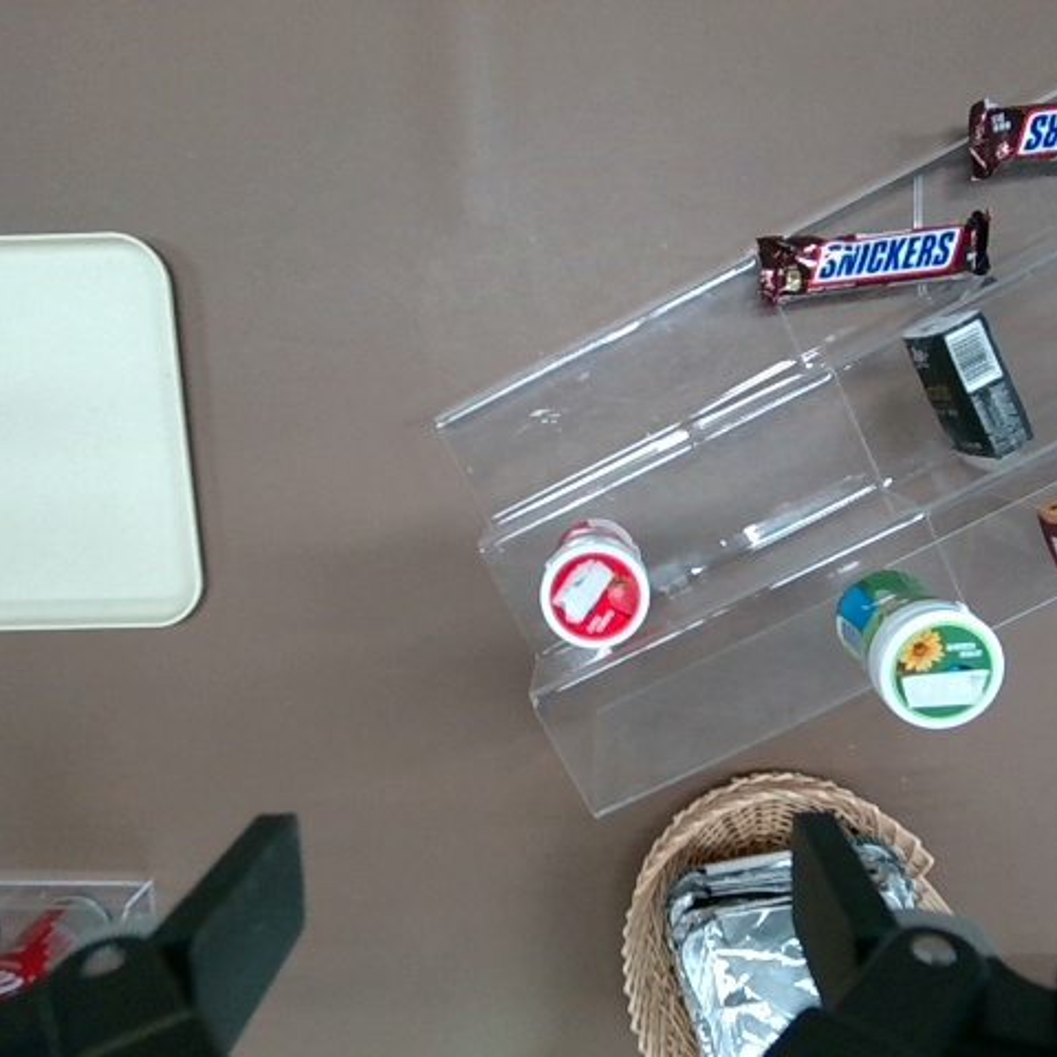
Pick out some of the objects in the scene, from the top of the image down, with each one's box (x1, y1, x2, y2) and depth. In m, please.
1. Snickers chocolate bar: [758, 211, 991, 304]; 0.505 m
2. small black box: [903, 310, 1033, 458]; 0.428 m
3. white round container: [540, 517, 652, 650]; 0.407 m
4. white round container: [839, 573, 1004, 729]; 0.352 m
5. wicker basket: [623, 773, 949, 1057]; 0.587 m
6. silver foil package: [667, 837, 918, 1057]; 0.527 m

